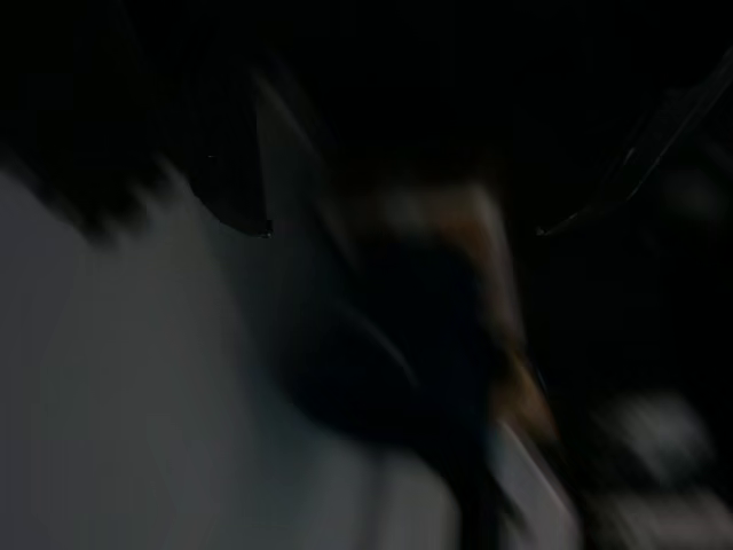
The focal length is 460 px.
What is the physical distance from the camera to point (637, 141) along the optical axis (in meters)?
0.069

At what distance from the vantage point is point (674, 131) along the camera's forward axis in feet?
0.229

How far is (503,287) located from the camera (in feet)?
0.367

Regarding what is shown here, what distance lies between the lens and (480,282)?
0.318ft

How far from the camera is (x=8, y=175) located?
0.356 feet

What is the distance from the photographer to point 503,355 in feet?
0.372

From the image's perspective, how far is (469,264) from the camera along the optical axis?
0.103 m

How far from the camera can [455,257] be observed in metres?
0.106
